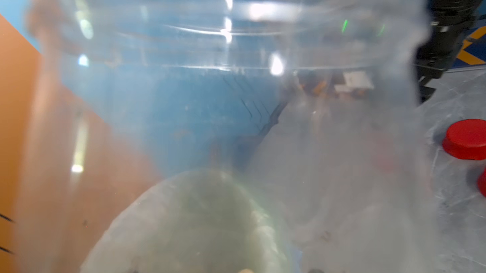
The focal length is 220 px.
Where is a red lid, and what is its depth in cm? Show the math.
Pixel: (472, 141)
Edges: (472, 119), (472, 159)
Span in the image = 159 − 119 = 40 px
Actual span ≈ 7.1 cm
Distance from the camera = focal length × actual span ÷ span in the image = 220 × 7.1 ÷ 40 = 39.0 cm
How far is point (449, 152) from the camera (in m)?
0.417
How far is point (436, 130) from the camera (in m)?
0.459
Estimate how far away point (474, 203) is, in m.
0.357
